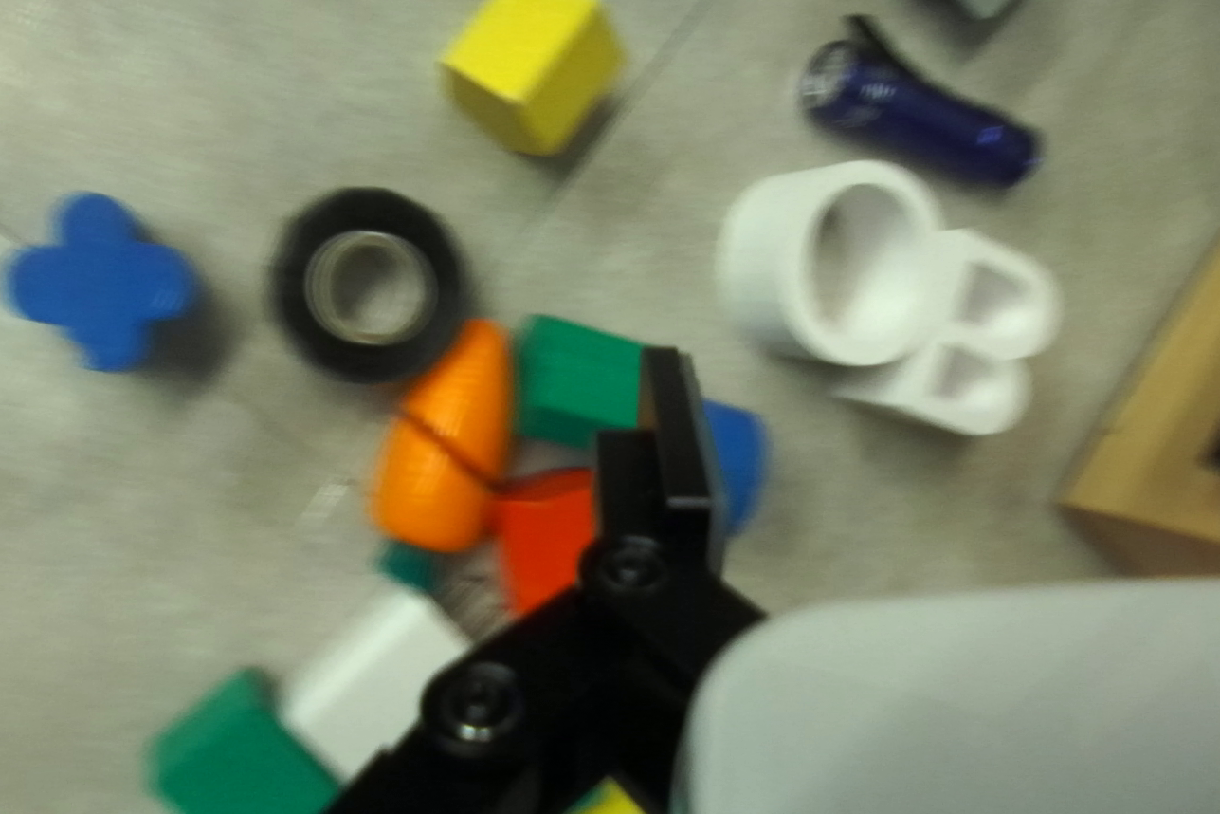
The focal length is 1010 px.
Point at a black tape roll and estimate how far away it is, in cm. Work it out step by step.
Position in the image: (372, 301)
Opposite edges: (356, 188), (380, 381)
Apparent span = sqrt((380 - 356)^2 + (381 - 188)^2) = 194 px
Actual span ≈ 5.4 cm
Distance = focal length * actual span / apparent span = 1010 * 5.4 / 194 = 28.1 cm
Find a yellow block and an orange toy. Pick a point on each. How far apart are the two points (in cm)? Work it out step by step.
Yellow block: at (530, 63), depth ≈ 28.6 cm
Orange toy: at (441, 465), depth ≈ 29.0 cm
Difference in the image plane ≈ 11.7 cm
Depth difference = 29.0 - 28.6 = 0.4 cm
Straight-line distance = sqrt(difference in the image plane^2 + depth difference^2) = sqrt(11.7^2 + 0.4^2) = 11.7 cm
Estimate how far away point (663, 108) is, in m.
0.342
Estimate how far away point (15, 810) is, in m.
0.292
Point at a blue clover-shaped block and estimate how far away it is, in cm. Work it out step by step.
Position in the image: (100, 284)
Opposite edges: (62, 328), (140, 235)
Apparent span = sqrt((140 - 62)^2 + (328 - 235)^2) = 121 px
Actual span ≈ 3.0 cm
Distance = focal length * actual span / apparent span = 1010 * 3.0 / 121 = 25.0 cm
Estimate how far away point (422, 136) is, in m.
0.316
